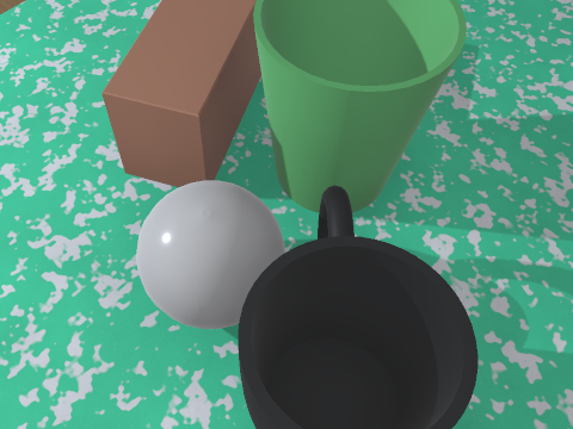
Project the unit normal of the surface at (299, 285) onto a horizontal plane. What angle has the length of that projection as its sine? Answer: ~89 degrees
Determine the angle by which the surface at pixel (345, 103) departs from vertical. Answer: ~7 degrees
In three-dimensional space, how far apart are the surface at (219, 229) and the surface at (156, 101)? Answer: ~0.08 meters
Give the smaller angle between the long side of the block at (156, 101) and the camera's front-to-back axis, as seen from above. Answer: ~12 degrees
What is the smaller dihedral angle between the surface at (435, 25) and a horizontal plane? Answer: ~83 degrees
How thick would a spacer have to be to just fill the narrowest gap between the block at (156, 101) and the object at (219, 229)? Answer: ~0.02 meters
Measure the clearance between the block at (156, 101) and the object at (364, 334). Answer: ~0.06 meters
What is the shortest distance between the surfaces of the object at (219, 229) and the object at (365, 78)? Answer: ~0.03 meters
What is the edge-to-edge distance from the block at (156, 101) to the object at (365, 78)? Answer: ~0.02 meters
